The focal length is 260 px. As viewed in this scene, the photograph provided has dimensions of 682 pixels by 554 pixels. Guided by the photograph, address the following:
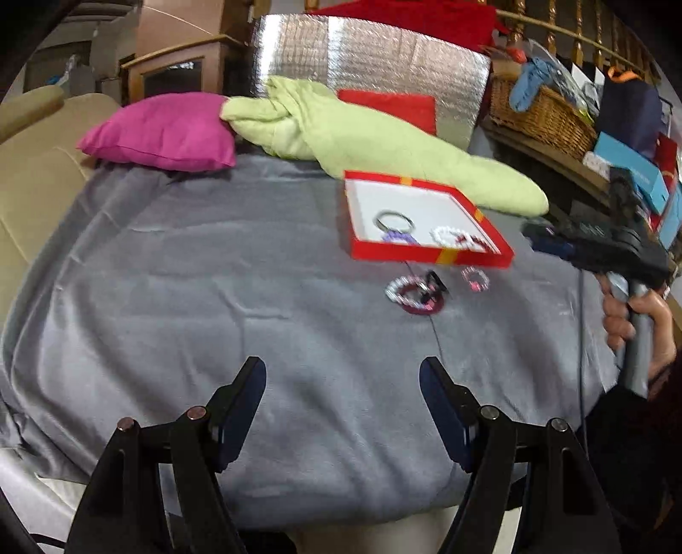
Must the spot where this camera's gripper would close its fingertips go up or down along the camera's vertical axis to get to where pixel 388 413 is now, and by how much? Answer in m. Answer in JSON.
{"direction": "down", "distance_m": 0.068}

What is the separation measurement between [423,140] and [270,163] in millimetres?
357

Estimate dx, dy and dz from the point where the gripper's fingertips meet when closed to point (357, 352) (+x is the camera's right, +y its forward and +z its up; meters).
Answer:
(0.016, 0.108, -0.021)

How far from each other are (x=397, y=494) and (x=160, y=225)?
492mm

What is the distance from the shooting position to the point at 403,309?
28.0cm

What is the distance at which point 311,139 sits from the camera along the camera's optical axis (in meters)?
0.467

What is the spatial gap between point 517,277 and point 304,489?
41.4 centimetres

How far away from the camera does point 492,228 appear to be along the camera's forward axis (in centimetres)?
41.1

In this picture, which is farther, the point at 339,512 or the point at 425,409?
the point at 425,409

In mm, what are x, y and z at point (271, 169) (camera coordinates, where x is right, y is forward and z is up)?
(-160, 542, 284)

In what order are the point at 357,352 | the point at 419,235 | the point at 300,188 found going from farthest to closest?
the point at 300,188 > the point at 419,235 > the point at 357,352

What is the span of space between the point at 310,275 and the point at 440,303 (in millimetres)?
156

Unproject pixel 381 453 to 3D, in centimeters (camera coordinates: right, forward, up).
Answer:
(3.3, 18.0, -13.0)

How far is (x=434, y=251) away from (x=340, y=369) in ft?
0.698

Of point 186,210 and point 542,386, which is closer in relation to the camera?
point 542,386

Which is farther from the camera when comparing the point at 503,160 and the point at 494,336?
the point at 503,160

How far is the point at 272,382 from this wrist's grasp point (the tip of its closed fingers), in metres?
0.108

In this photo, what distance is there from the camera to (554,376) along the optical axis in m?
0.231

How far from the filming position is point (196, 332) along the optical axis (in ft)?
0.753

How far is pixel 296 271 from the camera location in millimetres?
303

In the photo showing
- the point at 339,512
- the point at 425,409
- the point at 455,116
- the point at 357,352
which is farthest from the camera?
the point at 455,116

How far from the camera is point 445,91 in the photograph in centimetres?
81.7

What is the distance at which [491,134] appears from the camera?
881mm

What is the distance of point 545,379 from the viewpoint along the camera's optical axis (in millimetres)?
227

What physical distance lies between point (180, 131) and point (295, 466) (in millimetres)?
620

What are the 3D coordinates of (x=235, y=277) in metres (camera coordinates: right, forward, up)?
(-0.121, 0.284, 0.017)

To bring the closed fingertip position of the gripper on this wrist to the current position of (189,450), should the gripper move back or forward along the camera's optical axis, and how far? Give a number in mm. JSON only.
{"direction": "back", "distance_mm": 77}
